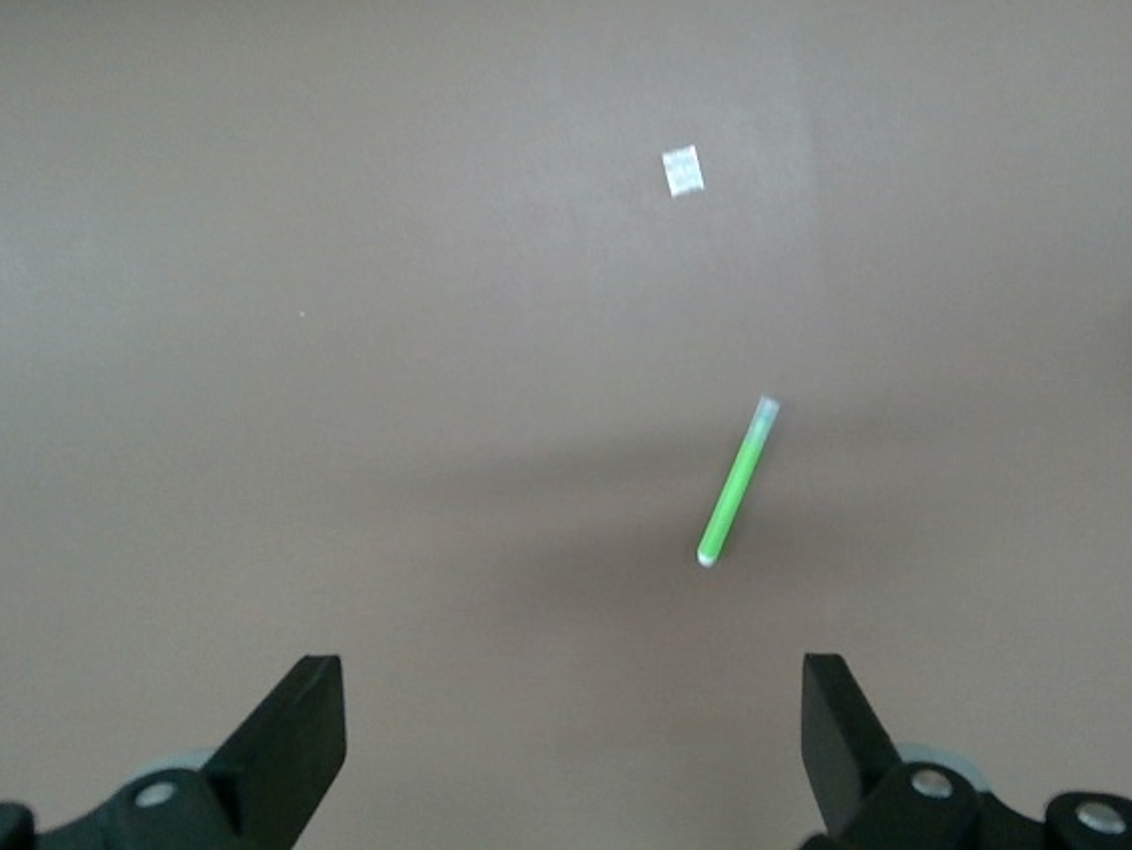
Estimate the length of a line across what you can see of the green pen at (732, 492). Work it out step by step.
Actual size ≈ 13.3 cm
Edges: (703, 563), (771, 399)
Size in the image = sqrt((771 - 703)^2 + (563 - 399)^2) = 178 px
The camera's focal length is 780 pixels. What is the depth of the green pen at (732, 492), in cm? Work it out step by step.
Depth = focal length * actual size / size in the image = 780 * 13.3 / 178 = 58.3 cm
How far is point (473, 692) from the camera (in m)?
0.616
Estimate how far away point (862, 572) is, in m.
0.586
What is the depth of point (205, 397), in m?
0.598
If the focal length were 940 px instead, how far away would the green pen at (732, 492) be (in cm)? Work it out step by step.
Depth = focal length * actual size / size in the image = 940 * 13.3 / 178 = 70.2 cm
